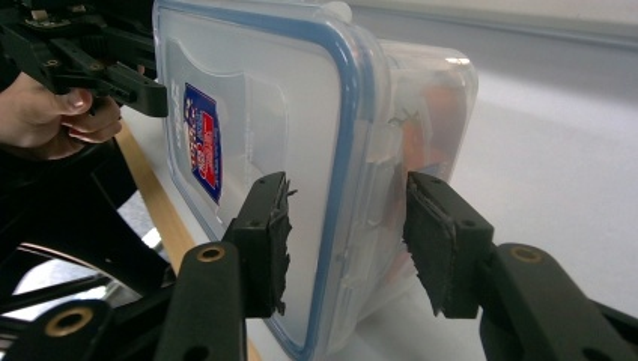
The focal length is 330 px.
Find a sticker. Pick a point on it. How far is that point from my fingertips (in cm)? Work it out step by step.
Where the fingertips would meet: at (344, 199), depth ≈ 11.2 cm
Sticker: at (200, 104), depth ≈ 20.0 cm
Ahead = object depth - fingertip depth = 20.0 - 11.2 = 8.8 cm
Right of the fingertips ≈ -8.1 cm
Down from the fingertips ≈ -5.3 cm
Total distance = √(ahead² + right² + down²) = √(8.8² + (-8.1)² + (-5.3)²) = 13.1 cm
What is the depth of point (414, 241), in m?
0.094
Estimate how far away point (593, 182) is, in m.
0.158
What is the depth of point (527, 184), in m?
0.171
